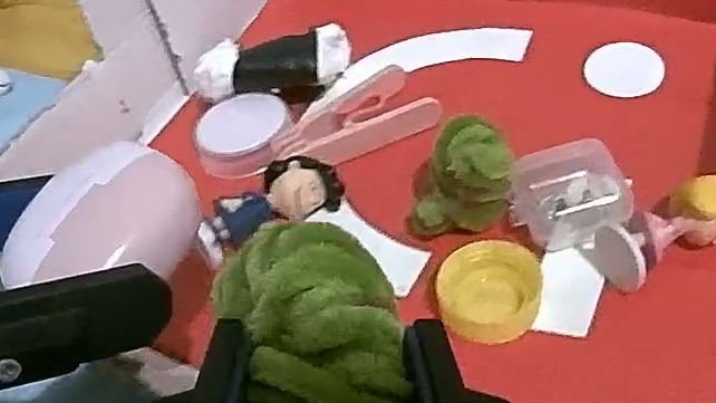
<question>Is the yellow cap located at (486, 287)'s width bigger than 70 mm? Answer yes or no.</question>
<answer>No</answer>
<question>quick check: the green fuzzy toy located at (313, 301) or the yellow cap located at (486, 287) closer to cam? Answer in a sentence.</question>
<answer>Measured from the camera, the closer of the green fuzzy toy located at (313, 301) and the yellow cap located at (486, 287) is the green fuzzy toy.</answer>
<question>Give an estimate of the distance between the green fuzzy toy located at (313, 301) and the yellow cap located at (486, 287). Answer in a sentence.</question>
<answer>Taking depth into account, the green fuzzy toy located at (313, 301) and the yellow cap located at (486, 287) are 93 mm apart.</answer>
